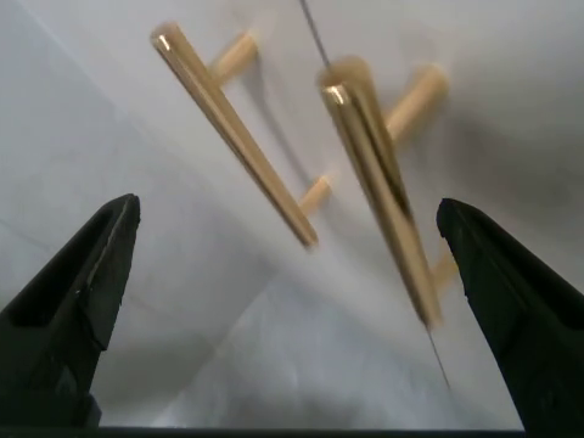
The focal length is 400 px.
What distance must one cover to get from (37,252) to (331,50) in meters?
0.55

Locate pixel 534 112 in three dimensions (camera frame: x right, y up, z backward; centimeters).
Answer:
(6.7, 3.0, -11.5)

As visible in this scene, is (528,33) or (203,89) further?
(203,89)

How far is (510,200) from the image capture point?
0.15 m

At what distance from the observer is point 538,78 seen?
0.11 meters

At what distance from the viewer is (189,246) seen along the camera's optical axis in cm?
70.4

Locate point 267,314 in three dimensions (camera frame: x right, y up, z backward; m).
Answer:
(-0.056, -0.211, -0.878)

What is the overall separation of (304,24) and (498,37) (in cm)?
6.6

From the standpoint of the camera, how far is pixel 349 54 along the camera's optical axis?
141 mm

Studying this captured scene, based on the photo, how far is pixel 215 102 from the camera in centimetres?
16.1

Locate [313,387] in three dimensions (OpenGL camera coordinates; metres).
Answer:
(0.040, -0.323, -0.767)

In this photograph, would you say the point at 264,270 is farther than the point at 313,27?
Yes

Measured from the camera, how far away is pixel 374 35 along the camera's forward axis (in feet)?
0.42

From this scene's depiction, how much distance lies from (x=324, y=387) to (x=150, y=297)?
0.37 metres

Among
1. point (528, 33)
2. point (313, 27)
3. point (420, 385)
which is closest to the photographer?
point (528, 33)

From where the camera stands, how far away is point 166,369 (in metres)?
0.79

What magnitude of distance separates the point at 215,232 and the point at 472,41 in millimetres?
648

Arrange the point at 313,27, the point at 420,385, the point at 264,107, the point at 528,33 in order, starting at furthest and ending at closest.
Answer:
the point at 420,385
the point at 264,107
the point at 313,27
the point at 528,33

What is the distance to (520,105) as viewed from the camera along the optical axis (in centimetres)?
11.6

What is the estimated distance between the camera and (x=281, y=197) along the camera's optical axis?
212 millimetres

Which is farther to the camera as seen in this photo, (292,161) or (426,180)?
(292,161)

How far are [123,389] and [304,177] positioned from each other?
67.4 centimetres

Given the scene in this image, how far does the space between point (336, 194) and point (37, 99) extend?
392 millimetres
